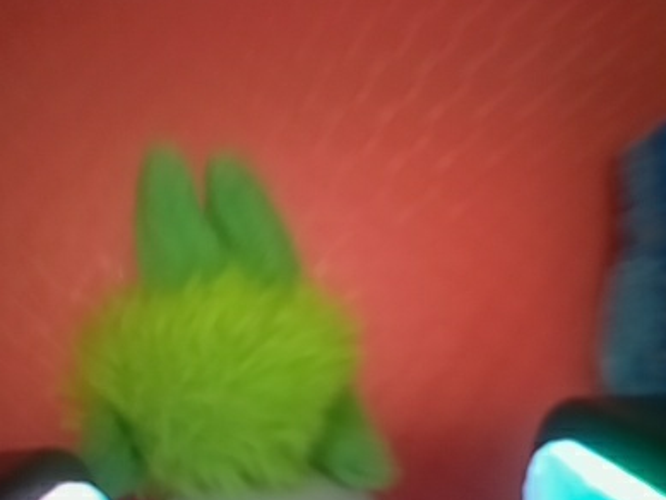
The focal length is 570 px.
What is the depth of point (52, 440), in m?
0.100
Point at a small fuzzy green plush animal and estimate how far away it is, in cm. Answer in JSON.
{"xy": [221, 410], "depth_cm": 7.2}
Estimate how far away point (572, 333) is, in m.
0.122
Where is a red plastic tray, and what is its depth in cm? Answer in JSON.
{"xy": [434, 50], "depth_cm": 12.7}
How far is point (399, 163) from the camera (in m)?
0.121
